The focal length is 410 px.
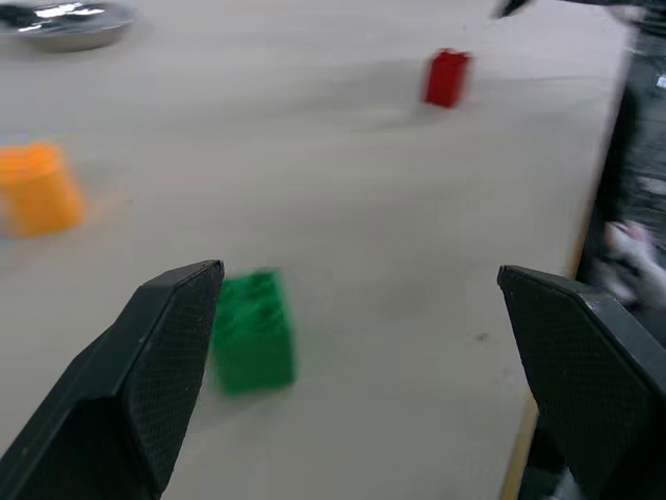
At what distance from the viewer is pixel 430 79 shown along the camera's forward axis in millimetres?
363

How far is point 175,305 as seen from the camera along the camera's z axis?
7.3 cm

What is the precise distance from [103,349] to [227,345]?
80mm

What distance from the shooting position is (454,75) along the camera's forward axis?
353mm

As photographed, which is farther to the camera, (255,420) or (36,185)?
(36,185)

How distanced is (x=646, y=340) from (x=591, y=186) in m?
0.25

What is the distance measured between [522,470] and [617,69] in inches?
18.59

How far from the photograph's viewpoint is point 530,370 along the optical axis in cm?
8.8

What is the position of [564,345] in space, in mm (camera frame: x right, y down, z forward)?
(43, 17, 75)

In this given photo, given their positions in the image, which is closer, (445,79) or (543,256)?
(543,256)

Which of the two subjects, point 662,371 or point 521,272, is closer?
point 662,371

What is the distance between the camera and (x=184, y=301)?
0.08 metres

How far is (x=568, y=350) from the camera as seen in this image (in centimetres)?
7.4

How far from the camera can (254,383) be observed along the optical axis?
15.4 cm

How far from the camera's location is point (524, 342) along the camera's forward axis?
0.09 m

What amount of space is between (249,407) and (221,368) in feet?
0.06

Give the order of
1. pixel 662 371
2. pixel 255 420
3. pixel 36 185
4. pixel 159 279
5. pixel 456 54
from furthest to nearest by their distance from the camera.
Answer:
pixel 456 54 > pixel 36 185 > pixel 255 420 > pixel 159 279 > pixel 662 371

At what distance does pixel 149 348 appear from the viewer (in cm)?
6.3

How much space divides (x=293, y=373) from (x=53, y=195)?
0.17m

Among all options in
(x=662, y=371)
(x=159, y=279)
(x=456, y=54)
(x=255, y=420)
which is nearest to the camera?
(x=662, y=371)

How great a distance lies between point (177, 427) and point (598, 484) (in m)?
0.07

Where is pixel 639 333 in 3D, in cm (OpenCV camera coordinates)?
(5.0, 1.3, 6.6)

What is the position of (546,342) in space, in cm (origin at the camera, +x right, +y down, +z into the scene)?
(4.3, 1.8, 8.1)
